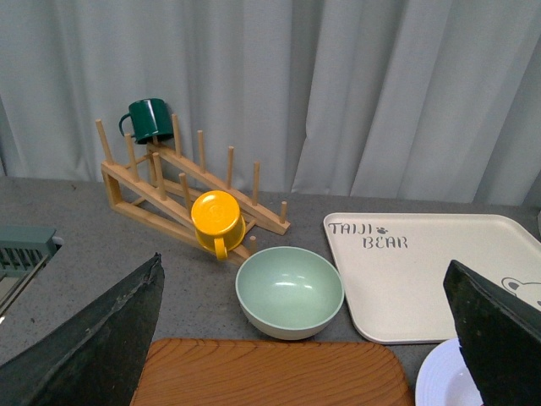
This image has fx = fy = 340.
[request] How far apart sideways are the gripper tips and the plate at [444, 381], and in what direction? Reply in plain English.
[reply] About 17.5cm right.
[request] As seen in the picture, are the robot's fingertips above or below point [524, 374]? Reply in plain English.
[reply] In the picture, the robot's fingertips are above point [524, 374].
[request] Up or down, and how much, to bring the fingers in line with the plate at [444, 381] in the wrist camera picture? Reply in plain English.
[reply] Estimate: 27.2cm down.
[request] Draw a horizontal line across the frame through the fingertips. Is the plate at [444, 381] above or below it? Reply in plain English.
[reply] In the frame, the plate at [444, 381] is below the fingertips.
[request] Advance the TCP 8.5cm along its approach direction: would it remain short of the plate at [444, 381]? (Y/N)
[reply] Y.
